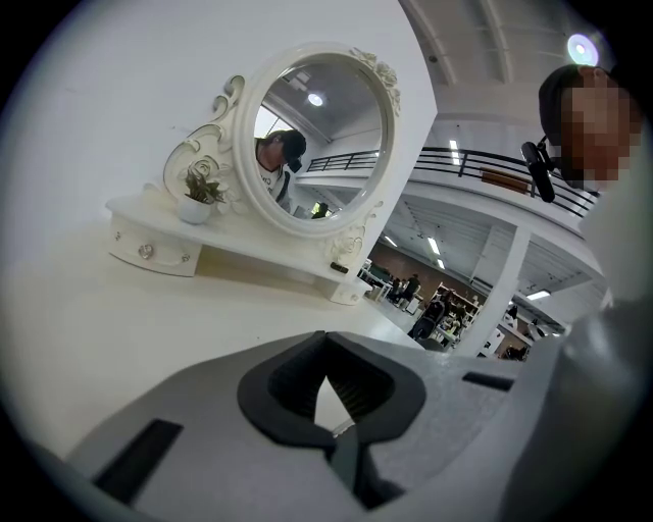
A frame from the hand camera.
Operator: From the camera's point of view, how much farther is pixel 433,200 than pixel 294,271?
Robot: about 1.725 metres
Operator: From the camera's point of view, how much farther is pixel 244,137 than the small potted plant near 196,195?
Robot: about 0.037 metres
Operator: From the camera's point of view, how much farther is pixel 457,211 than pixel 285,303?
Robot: about 1.681 metres
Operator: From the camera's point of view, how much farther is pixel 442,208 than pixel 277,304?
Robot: about 1.938 metres
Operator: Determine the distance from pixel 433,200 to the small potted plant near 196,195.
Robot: about 3.004 metres
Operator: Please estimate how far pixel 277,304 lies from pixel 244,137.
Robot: about 0.371 metres
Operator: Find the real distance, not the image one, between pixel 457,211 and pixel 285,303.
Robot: about 2.967 metres
